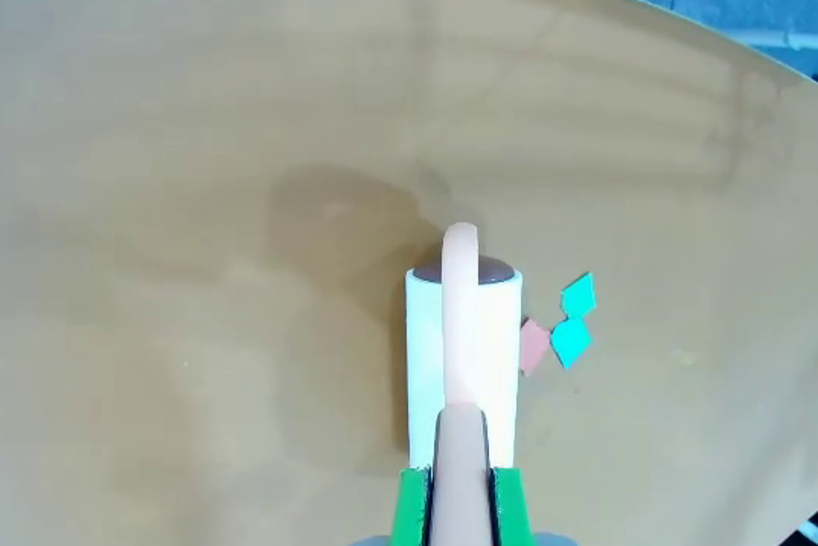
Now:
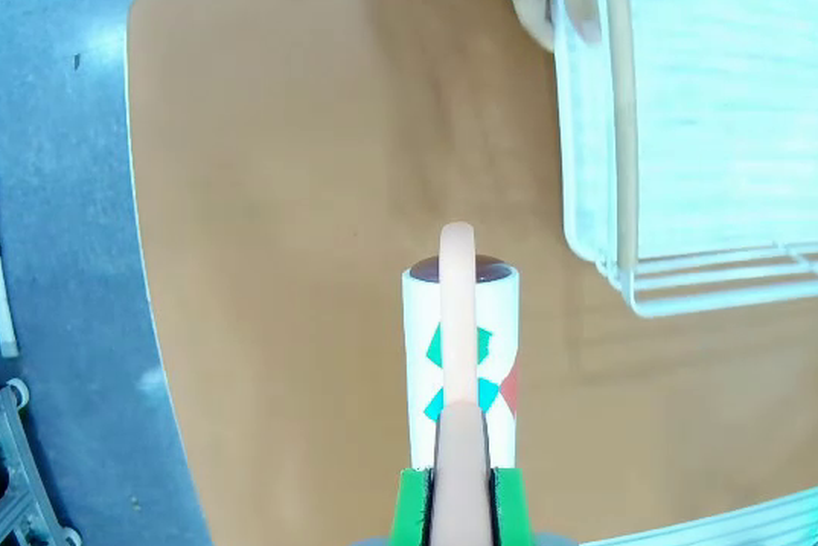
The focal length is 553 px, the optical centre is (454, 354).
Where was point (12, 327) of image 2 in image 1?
out of view
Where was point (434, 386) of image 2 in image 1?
moved
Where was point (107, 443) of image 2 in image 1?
out of view
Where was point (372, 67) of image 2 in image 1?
[21, 252]
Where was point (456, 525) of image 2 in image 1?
moved
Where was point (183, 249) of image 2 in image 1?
out of view
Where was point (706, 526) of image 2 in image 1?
out of view
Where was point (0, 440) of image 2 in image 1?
out of view
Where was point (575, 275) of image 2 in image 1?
out of view
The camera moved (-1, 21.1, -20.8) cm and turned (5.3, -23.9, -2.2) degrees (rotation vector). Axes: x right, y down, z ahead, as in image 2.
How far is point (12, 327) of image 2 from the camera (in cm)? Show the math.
Match in image 1: out of view, so can't triangulate
Depth ~ 110.6 cm
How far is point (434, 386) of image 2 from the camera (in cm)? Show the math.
Match in image 1: it moved, so can't triangulate
Depth ~ 18.0 cm
